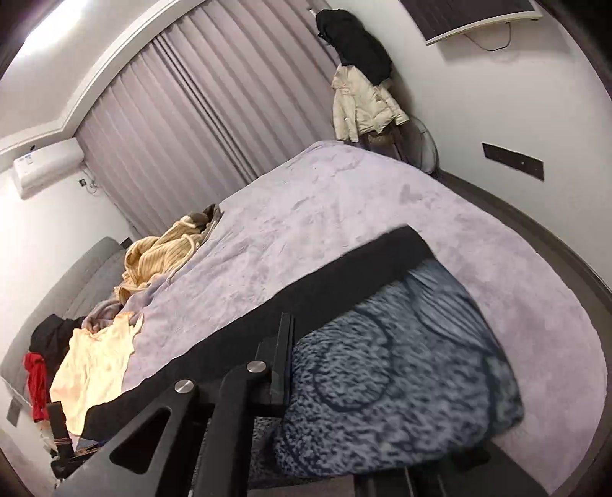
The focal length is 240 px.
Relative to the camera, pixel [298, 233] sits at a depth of 51.4 centimeters.
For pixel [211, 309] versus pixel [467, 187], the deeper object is pixel [467, 187].
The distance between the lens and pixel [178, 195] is 187.5 centimeters.
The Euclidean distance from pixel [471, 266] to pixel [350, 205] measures 32.5 centimeters.
